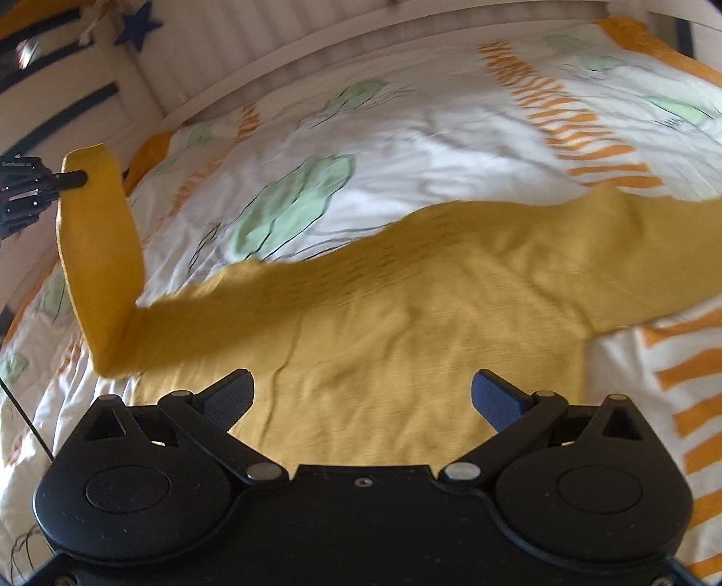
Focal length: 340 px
### Can you measure the bedcover at <429, 126> to the point at <484, 189> in cm? Return JSON.
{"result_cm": 22.6}

### Which one is more in the foreground, the point at <167, 391> or the bedcover at <429, 126>? Return JSON.
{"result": "point at <167, 391>"}

### What is the distance between the camera and the point at <484, 189> in cm? Return JSON.
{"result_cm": 30.3}

### Who is nearer to the camera, the point at <343, 483> or the point at <585, 238>? Return JSON.
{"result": "point at <343, 483>"}

### closer one? the point at <283, 297> / the point at <239, 451>
Return JSON.
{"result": "point at <239, 451>"}

### Depth reading at the point at <562, 533> in cm? Return JSON.
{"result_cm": 3.6}

